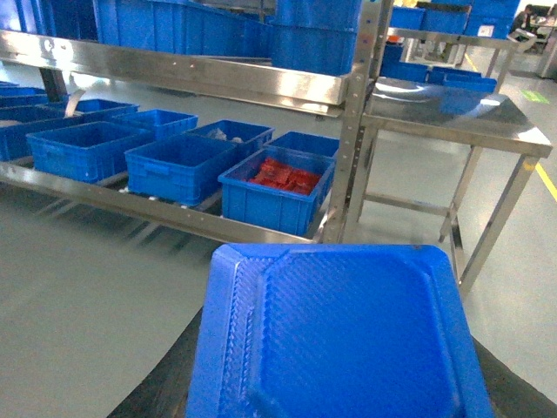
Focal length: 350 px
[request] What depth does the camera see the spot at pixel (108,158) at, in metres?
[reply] 1.481 metres
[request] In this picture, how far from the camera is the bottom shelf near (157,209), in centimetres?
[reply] 136.6 centimetres
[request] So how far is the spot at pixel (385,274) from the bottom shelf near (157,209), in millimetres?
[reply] 1399 millimetres
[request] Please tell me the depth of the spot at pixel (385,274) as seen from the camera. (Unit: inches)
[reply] 2.7 inches
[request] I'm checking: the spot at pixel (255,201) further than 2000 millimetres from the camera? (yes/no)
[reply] no
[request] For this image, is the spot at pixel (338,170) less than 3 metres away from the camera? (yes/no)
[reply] yes
